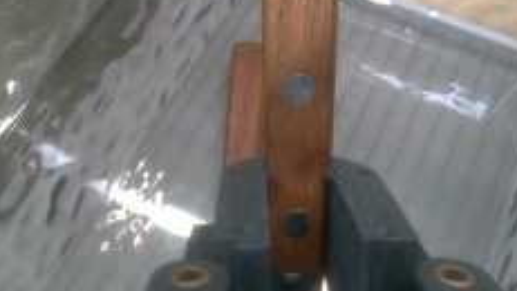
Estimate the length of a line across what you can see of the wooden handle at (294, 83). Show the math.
True size ≈ 1.1 cm
Edges: (265, 83), (335, 84)
Apparent size = sqrt((335 - 265)^2 + (84 - 83)^2) = 70 px
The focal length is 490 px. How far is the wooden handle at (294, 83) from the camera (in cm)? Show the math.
Distance = focal length * true size / apparent size = 490 * 1.1 / 70 = 7.7 cm
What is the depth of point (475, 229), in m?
0.198
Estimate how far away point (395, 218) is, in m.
0.076
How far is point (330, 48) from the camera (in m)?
0.079
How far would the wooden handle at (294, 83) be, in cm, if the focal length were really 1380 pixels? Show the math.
Distance = focal length * true size / apparent size = 1380 * 1.1 / 70 = 21.7 cm
